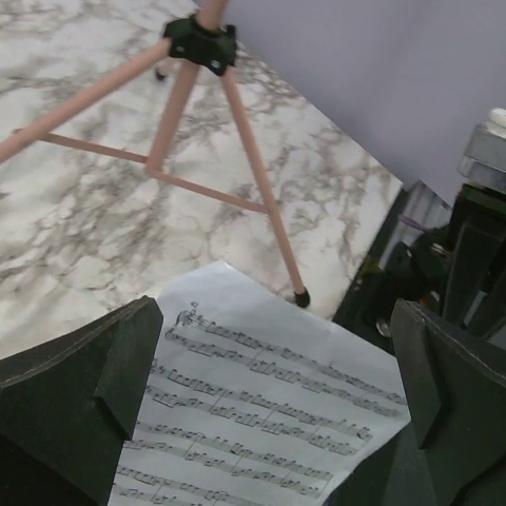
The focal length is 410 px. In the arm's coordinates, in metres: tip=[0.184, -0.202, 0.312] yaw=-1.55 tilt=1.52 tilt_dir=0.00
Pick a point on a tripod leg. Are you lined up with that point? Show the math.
Tripod leg: at (264, 210)
Where the gripper would land if lowered vertically: (126, 459)
Offset right in the image ~ 0.070 m
Offset up in the image ~ 0.237 m
Image right, in the arm's axes = (cos(yaw), sin(yaw)) = (cos(-1.55), sin(-1.55)) = (0.021, -1.000)
Image up, in the arm's axes = (-sin(yaw), cos(yaw)) = (1.000, 0.021)
Move = offset right * image right + offset up * image up = 0.070 * (0.021, -1.000) + 0.237 * (1.000, 0.021) = (0.238, -0.065) m
Goal = tip + move = (0.184, -0.202) + (0.238, -0.065) = (0.422, -0.267) m
Length of the move = sqrt(0.238**2 + (-0.065)**2) = 0.247 m
Lined up (within 0.02 m)? 0.247 >= 0.02, so no
